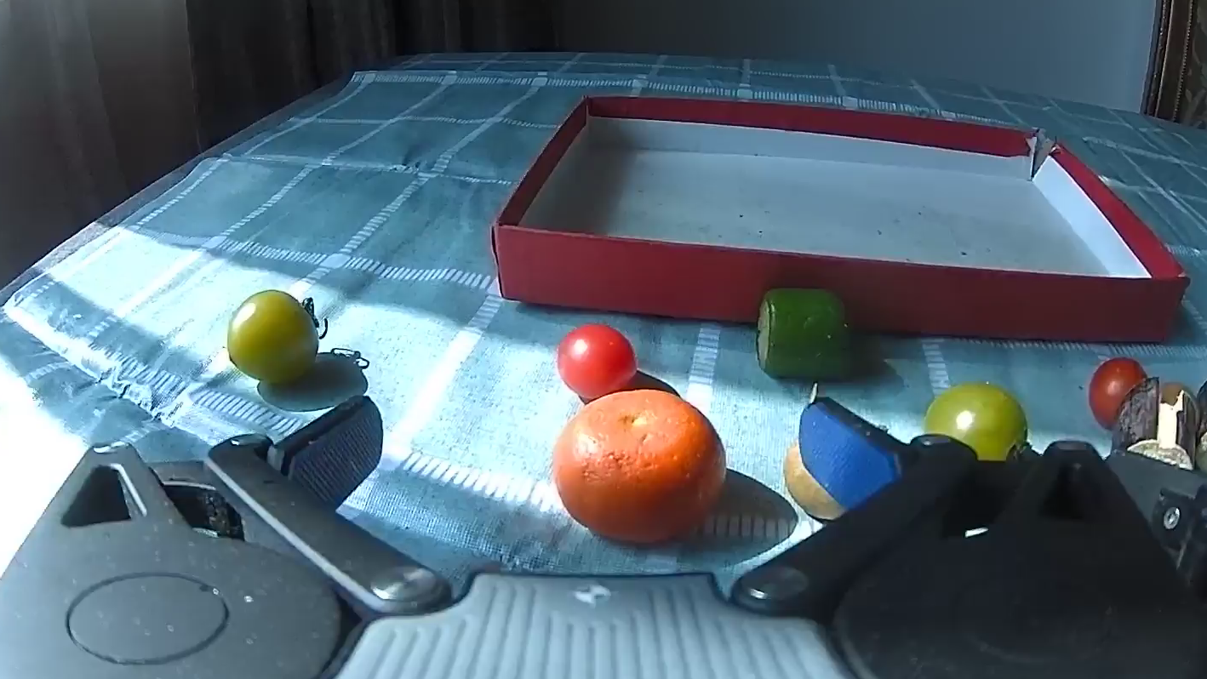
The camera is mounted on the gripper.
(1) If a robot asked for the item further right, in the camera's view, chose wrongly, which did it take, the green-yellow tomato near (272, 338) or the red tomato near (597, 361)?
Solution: the green-yellow tomato
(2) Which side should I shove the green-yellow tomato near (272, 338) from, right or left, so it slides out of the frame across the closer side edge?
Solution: right
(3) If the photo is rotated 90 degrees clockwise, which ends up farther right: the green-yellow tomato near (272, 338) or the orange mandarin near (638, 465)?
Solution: the green-yellow tomato
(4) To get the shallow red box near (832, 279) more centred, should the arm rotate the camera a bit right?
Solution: yes
